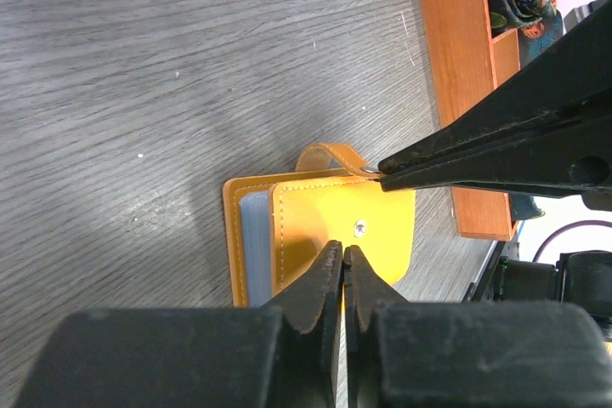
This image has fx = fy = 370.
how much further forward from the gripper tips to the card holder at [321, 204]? around 13 millimeters
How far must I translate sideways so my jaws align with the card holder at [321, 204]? left by 8 millimeters
